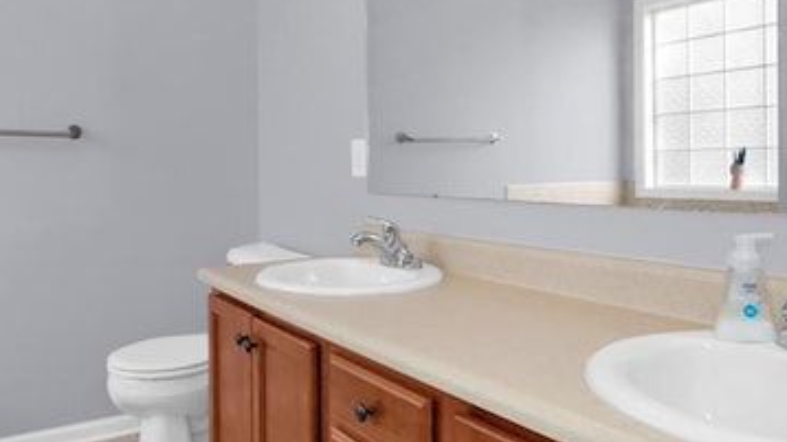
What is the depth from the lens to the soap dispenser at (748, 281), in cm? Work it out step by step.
Edge pixels: (746, 232), (746, 342)
Real size parallel to the image plane ≈ 16.6 cm
Size in the image = 342 - 232 = 110 px
Focal length ≈ 670 px
Distance from the camera = focal length · real size / size in the image = 670 · 16.6 / 110 = 101.1 cm
